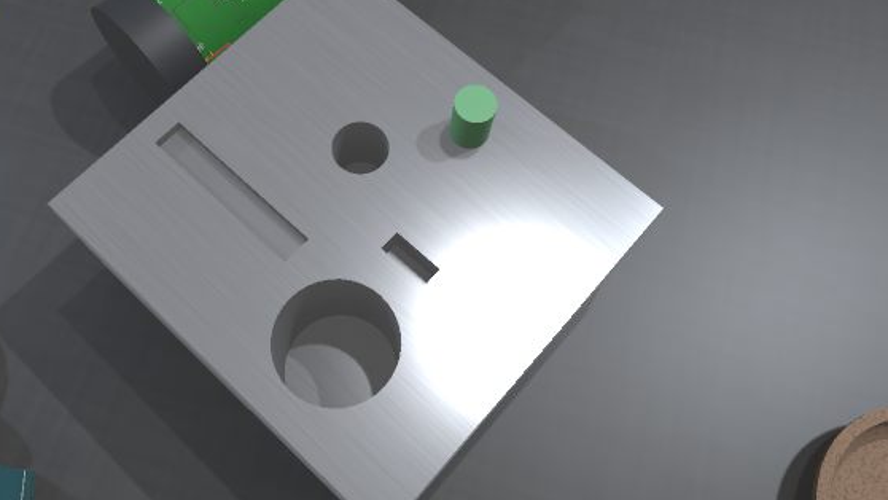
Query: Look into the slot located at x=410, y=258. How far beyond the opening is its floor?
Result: 1 centimeter
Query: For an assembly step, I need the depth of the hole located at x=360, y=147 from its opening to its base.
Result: 3 centimeters
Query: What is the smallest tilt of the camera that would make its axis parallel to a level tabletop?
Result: 71°
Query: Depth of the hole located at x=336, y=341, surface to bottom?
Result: 4 centimeters
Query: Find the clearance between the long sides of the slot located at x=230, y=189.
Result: 1 centimeter
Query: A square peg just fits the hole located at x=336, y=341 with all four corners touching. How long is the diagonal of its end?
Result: 3 centimeters
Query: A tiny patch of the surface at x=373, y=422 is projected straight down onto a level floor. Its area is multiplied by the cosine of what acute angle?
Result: 0°
